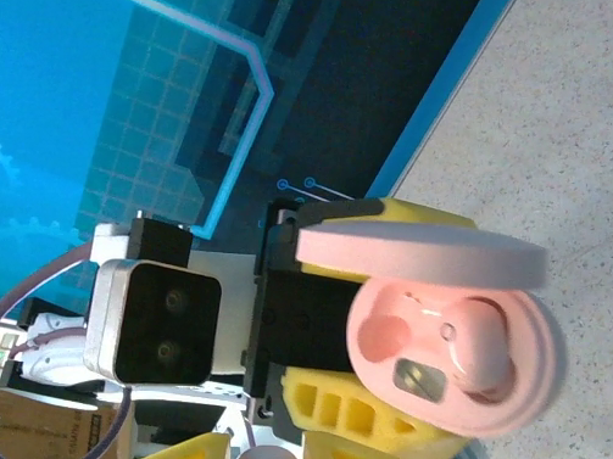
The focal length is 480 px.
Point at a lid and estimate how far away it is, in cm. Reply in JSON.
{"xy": [422, 252], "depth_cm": 9.4}
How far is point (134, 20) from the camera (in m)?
0.590
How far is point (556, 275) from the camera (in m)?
0.421
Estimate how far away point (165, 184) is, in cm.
71.7
